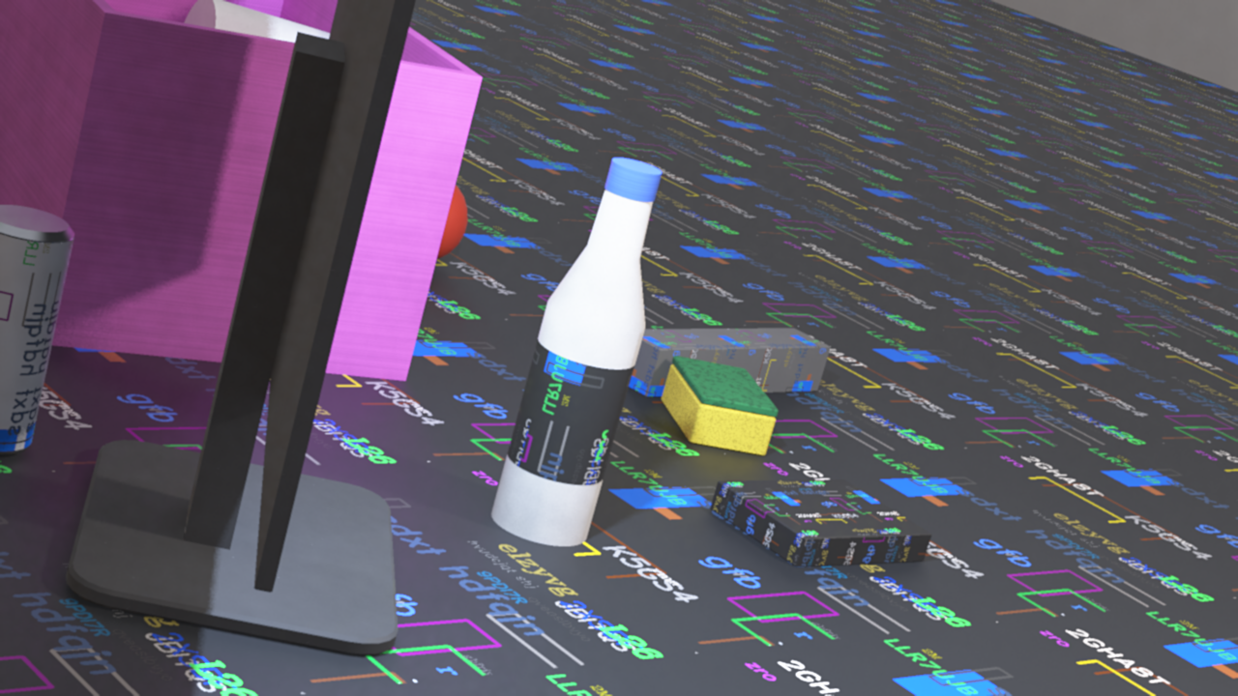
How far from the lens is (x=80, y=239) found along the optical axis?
4.974ft

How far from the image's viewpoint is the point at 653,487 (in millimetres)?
1578

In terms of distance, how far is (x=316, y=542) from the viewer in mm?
1309

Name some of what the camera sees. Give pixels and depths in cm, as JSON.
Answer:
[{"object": "monitor", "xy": [286, 345], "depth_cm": 118.1}]

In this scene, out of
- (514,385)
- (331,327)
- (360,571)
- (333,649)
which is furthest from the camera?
(514,385)

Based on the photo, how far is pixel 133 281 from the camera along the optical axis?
5.060ft

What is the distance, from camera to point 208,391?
1527 mm

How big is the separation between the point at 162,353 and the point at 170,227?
87 millimetres

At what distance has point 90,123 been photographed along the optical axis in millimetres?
1491

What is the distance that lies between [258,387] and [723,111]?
1.88 metres

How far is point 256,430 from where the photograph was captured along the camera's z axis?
1250 mm

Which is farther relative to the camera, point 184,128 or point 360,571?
point 184,128

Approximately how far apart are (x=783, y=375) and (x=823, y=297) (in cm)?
36.6

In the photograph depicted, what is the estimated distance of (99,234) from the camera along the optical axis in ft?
4.99

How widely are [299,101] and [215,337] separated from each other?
414 millimetres

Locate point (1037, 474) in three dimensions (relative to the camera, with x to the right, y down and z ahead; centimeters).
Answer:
(32.5, 9.8, 185.0)

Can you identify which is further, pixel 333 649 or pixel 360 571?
pixel 360 571

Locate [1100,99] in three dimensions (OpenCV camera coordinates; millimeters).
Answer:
(855, -443, 4237)
